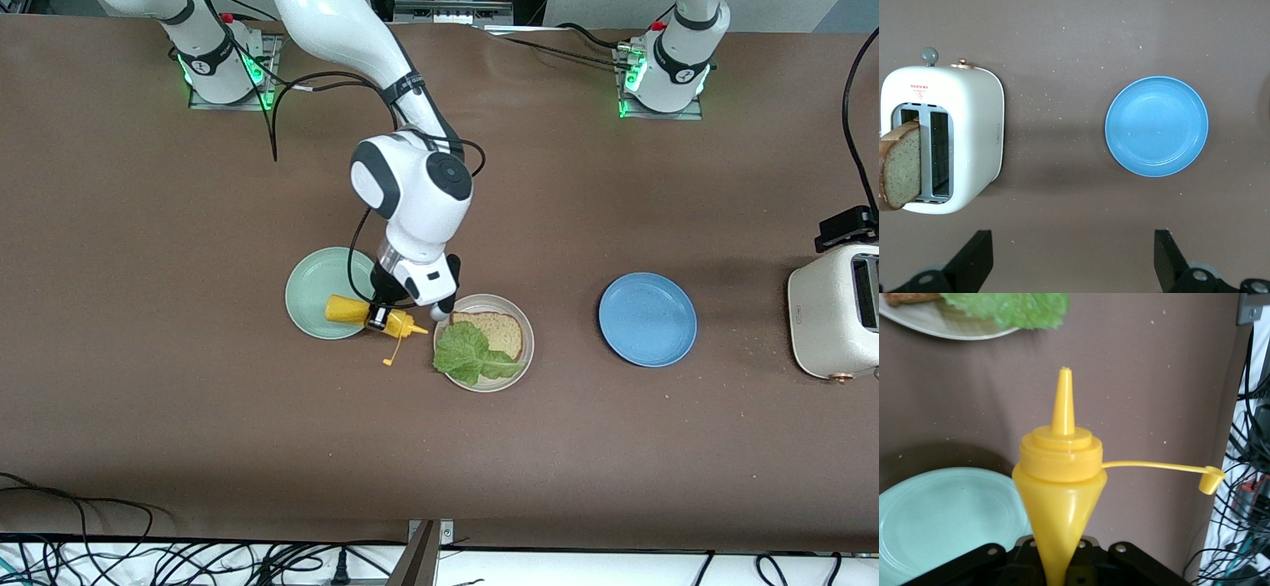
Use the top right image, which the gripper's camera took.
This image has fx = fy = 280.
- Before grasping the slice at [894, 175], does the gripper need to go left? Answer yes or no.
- Yes.
